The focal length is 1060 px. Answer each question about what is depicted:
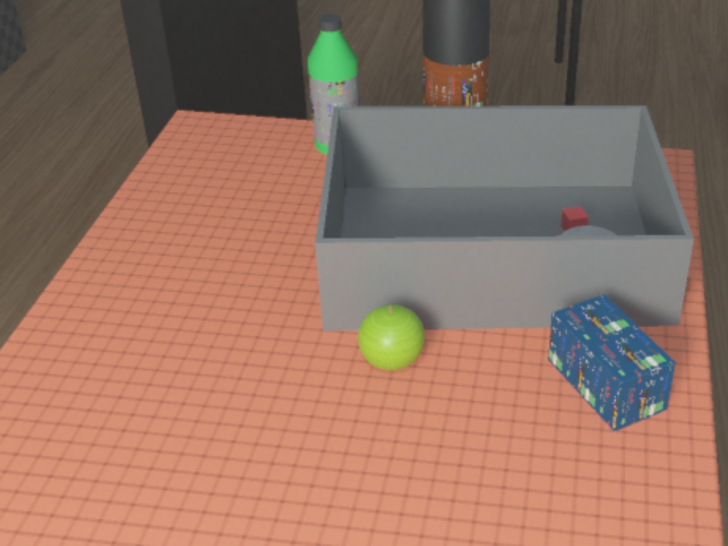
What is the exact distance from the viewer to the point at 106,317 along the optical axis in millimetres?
1231

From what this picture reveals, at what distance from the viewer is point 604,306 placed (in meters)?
1.096

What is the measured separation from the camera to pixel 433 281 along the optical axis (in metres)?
1.146

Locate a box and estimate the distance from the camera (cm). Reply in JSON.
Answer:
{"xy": [610, 362], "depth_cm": 102.7}

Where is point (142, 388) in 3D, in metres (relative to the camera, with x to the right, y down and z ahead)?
(-0.227, 0.120, 1.133)

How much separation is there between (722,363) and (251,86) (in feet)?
4.118

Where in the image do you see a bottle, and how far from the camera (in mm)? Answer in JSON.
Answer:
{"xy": [455, 29], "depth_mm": 1336}

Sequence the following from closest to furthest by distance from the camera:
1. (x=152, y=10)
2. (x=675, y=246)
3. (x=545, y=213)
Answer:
(x=675, y=246)
(x=545, y=213)
(x=152, y=10)

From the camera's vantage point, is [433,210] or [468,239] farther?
[433,210]

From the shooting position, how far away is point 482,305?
116.2cm

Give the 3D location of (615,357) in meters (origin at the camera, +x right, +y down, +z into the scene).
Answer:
(0.248, 0.084, 1.032)

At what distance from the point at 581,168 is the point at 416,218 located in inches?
9.22

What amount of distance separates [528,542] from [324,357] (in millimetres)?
324

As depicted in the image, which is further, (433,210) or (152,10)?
(152,10)

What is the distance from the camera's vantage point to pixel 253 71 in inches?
100.37

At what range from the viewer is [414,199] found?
1396mm

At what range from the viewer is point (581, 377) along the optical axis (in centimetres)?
107.3

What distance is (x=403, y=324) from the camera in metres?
1.100

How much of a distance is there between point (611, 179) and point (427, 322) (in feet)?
1.260
